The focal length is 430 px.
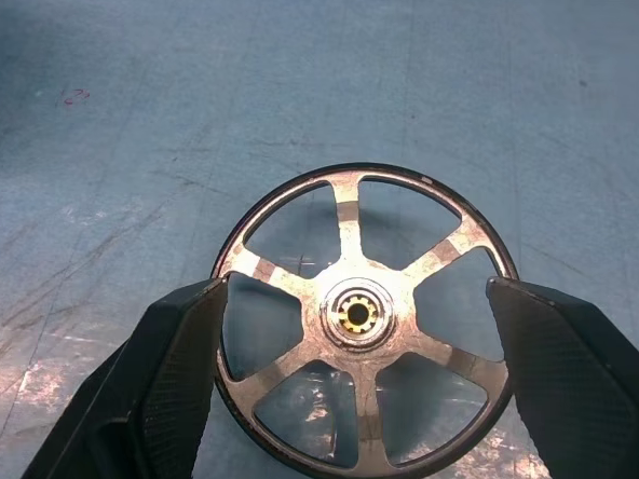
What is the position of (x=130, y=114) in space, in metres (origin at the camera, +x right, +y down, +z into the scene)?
(-0.079, -0.052, 0.175)

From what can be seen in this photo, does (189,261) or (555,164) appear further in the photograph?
(555,164)

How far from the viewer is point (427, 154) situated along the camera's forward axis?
0.623 ft

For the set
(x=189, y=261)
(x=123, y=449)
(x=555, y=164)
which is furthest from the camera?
(x=555, y=164)

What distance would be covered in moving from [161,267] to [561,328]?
128 mm

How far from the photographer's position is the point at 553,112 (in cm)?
21.0

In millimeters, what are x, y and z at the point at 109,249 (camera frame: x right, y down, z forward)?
(-77, 4, 154)

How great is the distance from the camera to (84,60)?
0.597 feet

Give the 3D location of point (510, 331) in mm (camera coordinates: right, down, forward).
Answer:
(43, 21, 96)

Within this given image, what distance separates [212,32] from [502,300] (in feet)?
0.569

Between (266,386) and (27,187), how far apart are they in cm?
11.8

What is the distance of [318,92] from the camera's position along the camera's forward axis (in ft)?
0.634

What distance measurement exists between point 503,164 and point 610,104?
76mm

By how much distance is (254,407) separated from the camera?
0.120 meters

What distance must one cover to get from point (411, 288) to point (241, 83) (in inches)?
5.00

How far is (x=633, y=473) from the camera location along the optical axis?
0.062 m

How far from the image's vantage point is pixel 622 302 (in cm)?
17.0

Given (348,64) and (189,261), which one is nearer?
(189,261)

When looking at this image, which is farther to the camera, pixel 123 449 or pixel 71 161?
pixel 71 161

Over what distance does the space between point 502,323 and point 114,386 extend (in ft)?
0.270

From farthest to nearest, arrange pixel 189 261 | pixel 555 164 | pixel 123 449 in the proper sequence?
pixel 555 164 > pixel 189 261 > pixel 123 449

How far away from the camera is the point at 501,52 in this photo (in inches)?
8.64

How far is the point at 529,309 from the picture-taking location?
0.089 meters
